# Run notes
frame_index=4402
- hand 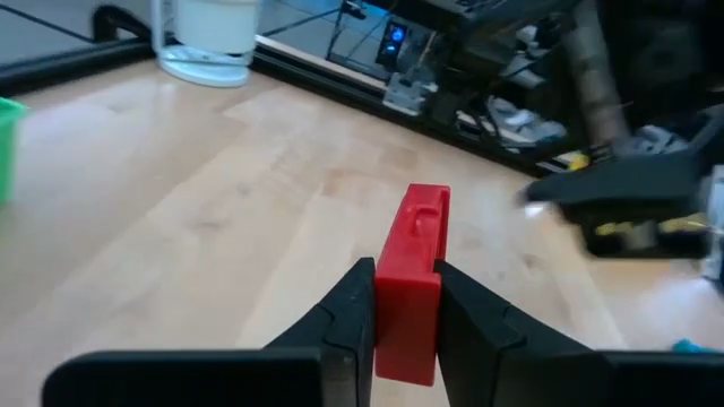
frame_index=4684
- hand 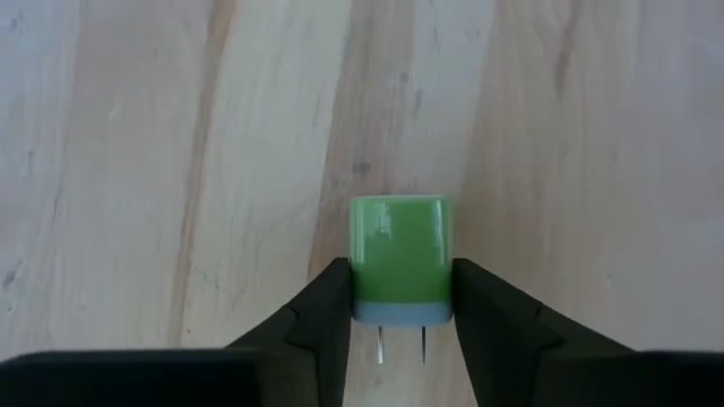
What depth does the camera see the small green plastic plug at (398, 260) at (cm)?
9.5

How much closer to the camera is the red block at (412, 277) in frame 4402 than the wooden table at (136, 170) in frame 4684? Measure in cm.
4.2

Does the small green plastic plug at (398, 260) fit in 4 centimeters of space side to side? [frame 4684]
yes

